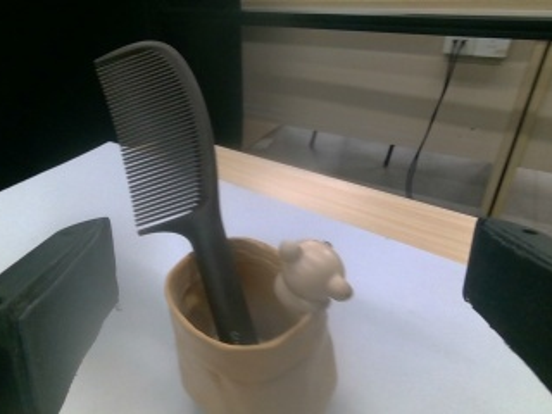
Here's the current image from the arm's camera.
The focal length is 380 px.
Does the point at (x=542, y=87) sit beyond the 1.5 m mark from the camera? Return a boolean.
false
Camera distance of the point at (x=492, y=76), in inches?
roughly 46.8 in
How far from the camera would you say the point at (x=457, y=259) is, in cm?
roughly 32.0 cm
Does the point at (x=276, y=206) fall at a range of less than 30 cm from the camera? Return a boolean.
false
